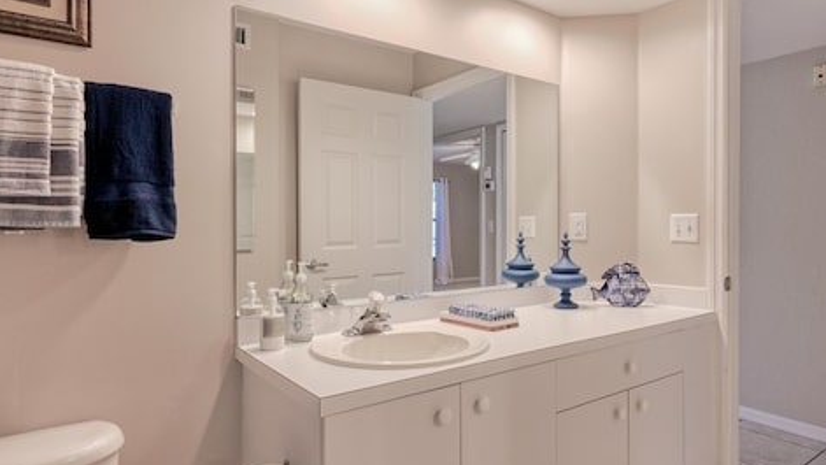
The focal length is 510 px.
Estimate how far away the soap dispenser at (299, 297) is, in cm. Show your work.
Opposite edges: (299, 262), (299, 342)
Actual span ≈ 23.1 cm
Span in pixels = 342 - 262 = 80 px
Distance from the camera = focal length * actual span / span in pixels = 510 * 23.1 / 80 = 147.3 cm
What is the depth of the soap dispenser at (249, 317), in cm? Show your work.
Opposite edges: (253, 280), (246, 346)
Actual span ≈ 18.5 cm
Span in pixels = sqrt((253 - 246)^2 + (346 - 280)^2) = 66 px
Distance from the camera = focal length * actual span / span in pixels = 510 * 18.5 / 66 = 143.0 cm
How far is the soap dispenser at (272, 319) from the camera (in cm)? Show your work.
Opposite edges: (275, 288), (271, 350)
Actual span ≈ 17.0 cm
Span in pixels = sqrt((275 - 271)^2 + (350 - 288)^2) = 62 px
Distance from the camera = focal length * actual span / span in pixels = 510 * 17.0 / 62 = 139.8 cm
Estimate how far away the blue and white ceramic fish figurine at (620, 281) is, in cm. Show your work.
Opposite edges: (591, 289), (650, 288)
Actual span ≈ 24.0 cm
Span in pixels = sqrt((650 - 591)^2 + (289 - 288)^2) = 59 px
Distance from the camera = focal length * actual span / span in pixels = 510 * 24.0 / 59 = 207.5 cm
